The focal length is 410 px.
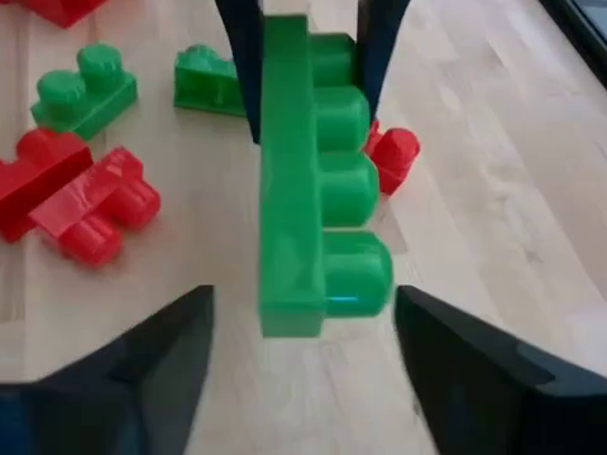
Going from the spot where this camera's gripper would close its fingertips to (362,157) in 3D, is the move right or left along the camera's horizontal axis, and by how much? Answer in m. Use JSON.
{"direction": "right", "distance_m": 0.019}

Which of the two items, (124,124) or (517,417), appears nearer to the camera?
(517,417)

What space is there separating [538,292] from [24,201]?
330 millimetres

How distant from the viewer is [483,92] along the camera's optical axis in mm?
394

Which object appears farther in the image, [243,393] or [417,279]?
[417,279]

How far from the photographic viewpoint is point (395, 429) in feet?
0.75

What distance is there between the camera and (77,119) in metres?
0.24

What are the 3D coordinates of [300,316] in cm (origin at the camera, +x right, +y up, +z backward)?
(-0.1, -2.3, -10.5)

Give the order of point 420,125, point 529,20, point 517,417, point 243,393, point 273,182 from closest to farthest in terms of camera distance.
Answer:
point 517,417, point 273,182, point 243,393, point 420,125, point 529,20

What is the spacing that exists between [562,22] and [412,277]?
40.1 cm

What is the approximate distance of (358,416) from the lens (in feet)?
0.74

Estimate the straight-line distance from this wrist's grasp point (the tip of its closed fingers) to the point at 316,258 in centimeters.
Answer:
1.2

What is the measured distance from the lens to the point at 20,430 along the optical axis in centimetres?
3.5

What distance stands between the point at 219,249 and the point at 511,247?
21.3 cm

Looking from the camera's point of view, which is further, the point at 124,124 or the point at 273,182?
the point at 124,124

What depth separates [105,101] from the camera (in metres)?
0.25

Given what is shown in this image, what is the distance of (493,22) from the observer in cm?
46.0

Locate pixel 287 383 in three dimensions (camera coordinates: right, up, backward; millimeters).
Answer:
(-9, -85, -223)

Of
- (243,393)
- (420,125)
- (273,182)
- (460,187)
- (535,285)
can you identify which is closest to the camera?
(273,182)

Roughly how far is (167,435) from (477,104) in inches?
15.37

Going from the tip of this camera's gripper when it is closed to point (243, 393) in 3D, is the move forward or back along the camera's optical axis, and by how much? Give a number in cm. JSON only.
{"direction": "forward", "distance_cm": 10.4}

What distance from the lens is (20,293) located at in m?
0.20

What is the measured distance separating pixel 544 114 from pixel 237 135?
0.971ft

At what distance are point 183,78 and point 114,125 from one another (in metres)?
0.06

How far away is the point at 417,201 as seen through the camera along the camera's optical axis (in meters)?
0.31

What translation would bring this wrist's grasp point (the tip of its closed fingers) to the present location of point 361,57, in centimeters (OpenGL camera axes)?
(2.1, 8.5, -5.2)

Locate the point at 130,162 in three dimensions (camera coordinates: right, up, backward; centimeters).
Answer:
(-9.8, 3.7, -22.5)
